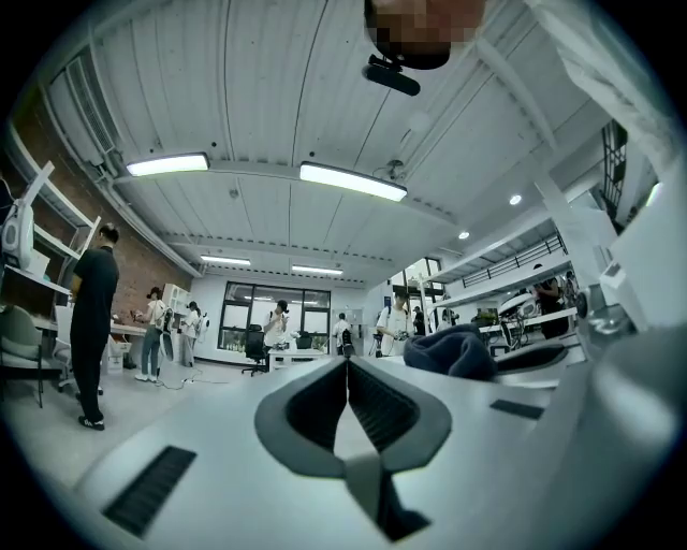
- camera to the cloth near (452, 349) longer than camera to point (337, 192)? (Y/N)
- N
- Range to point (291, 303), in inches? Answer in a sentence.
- From where the picture was taken, point (291, 303) is about 186.1 in away.
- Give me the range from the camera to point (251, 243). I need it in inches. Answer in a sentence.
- Point (251, 243) appears at a camera distance of 128.2 in.
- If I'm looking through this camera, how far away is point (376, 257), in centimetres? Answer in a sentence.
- The z-distance from the camera to point (376, 257) is 373.1 cm.
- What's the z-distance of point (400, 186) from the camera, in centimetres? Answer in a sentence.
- From the viewpoint of this photo, point (400, 186) is 157.2 cm away.
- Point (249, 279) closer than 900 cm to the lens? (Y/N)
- Y
